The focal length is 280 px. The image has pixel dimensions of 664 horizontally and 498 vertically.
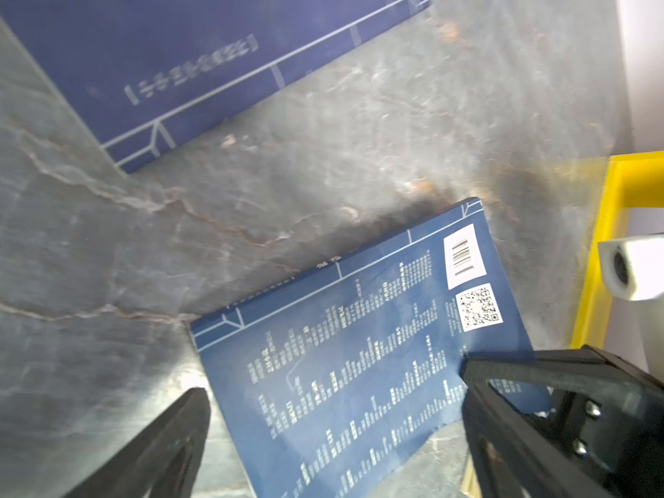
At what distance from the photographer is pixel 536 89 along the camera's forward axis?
28.0cm

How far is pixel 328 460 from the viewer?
143 millimetres

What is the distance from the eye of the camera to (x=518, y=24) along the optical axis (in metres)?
0.243

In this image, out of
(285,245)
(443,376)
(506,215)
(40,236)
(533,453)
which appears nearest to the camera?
(533,453)

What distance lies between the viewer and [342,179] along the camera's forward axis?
0.486 ft

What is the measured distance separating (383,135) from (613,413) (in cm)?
18.3

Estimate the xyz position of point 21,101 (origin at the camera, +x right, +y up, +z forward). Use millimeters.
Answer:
(-88, 39, 78)

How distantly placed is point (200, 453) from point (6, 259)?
80 mm

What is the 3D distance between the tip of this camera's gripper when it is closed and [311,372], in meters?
0.039

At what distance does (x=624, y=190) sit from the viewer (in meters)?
0.536

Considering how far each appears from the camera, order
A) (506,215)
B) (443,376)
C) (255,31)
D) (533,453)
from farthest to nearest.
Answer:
(506,215), (443,376), (255,31), (533,453)

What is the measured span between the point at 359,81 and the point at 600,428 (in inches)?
8.37

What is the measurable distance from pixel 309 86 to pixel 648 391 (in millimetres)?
216

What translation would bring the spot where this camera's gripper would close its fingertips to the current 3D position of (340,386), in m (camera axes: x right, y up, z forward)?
(0.006, -0.016, 0.049)

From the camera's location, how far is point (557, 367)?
16.4cm

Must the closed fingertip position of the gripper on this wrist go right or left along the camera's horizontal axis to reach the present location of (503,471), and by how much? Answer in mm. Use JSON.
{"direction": "right", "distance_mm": 44}

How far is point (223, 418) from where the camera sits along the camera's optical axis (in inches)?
4.86

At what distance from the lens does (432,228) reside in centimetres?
17.1

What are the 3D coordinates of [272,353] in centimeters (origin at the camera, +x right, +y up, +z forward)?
(-2.6, -4.2, 12.1)

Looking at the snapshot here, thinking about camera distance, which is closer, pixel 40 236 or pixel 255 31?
pixel 40 236

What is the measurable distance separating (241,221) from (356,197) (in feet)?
0.216

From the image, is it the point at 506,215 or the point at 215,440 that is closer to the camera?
the point at 215,440

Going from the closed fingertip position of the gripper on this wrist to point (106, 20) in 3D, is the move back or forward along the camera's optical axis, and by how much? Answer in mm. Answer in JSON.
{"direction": "back", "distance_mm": 17}

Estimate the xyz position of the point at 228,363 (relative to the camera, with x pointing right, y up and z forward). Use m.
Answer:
(-0.041, -0.042, 0.111)

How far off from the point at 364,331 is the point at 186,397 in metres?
0.089

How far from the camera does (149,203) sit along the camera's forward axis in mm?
99
